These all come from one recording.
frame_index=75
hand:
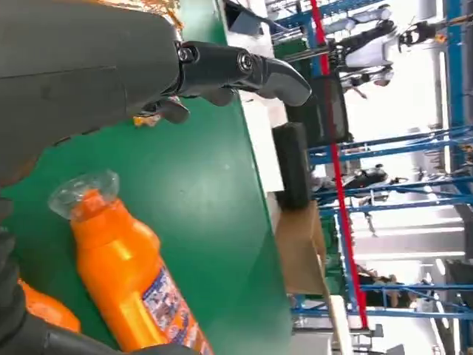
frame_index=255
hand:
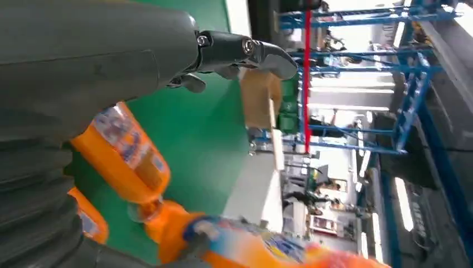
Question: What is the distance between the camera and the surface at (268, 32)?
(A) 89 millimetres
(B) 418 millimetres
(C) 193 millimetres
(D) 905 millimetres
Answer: D

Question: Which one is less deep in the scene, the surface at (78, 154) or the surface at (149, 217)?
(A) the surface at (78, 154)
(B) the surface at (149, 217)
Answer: A

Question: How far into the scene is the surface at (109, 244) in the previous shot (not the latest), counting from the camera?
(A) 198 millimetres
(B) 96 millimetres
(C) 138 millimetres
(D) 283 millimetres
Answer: D

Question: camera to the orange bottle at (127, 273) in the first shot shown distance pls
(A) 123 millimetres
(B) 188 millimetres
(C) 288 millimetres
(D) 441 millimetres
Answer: C

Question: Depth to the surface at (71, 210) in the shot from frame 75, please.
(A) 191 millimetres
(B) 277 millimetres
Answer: B

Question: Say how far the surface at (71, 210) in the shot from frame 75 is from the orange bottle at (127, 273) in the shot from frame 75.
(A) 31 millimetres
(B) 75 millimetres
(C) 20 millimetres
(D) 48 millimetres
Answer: B

